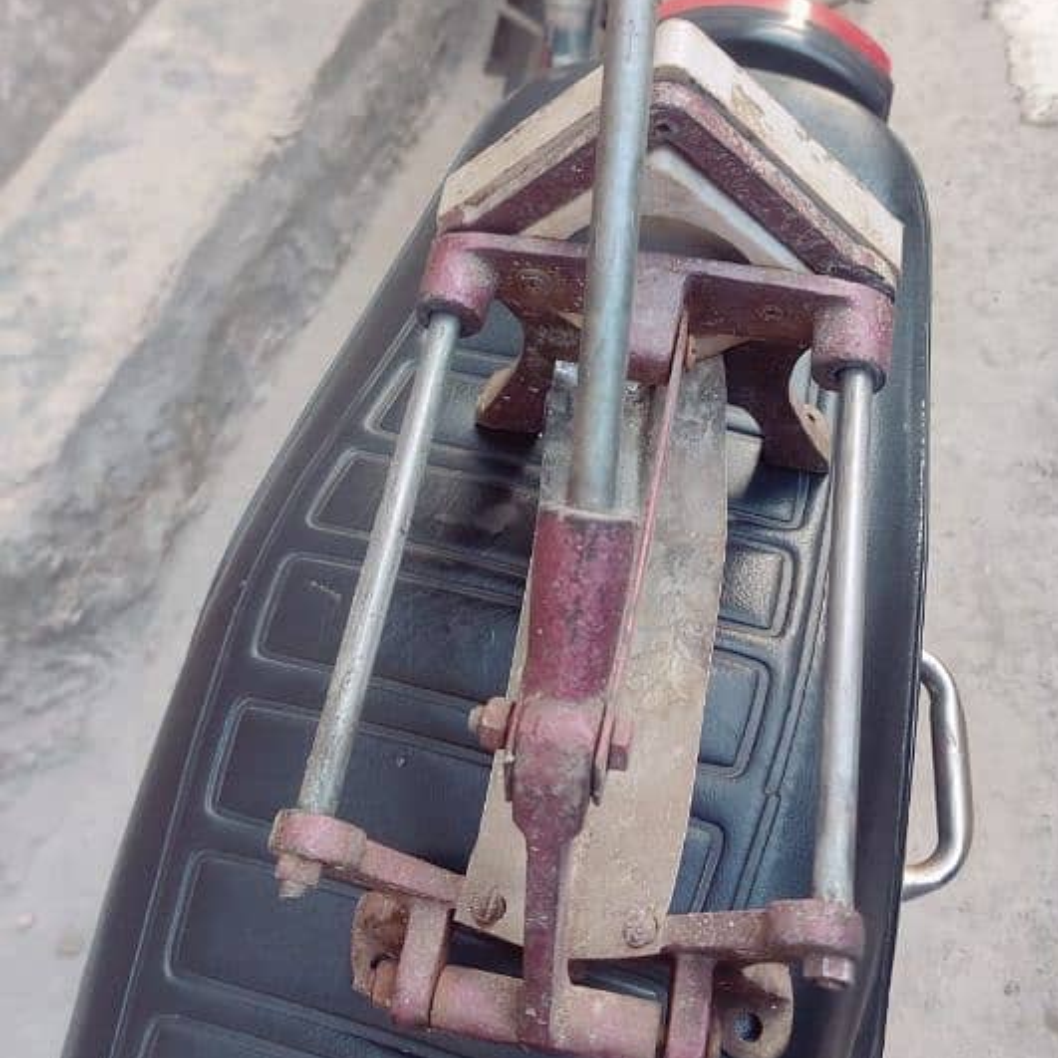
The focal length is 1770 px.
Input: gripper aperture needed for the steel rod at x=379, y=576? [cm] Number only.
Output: 1.1
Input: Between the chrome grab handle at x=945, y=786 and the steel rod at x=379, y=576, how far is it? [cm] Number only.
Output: 32.1
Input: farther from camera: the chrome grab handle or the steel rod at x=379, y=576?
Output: chrome grab handle
